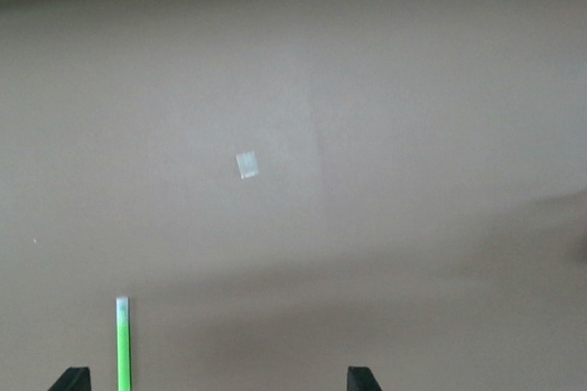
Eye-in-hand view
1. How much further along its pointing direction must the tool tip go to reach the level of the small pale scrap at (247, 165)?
41.0 centimeters.
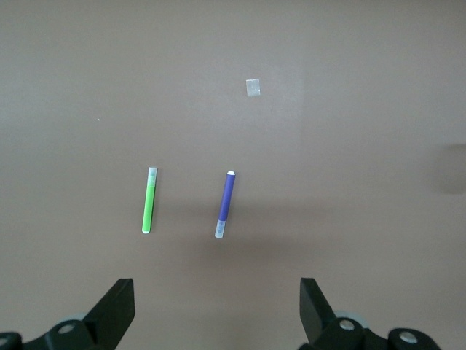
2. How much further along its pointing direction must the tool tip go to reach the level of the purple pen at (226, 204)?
37.8 centimeters.
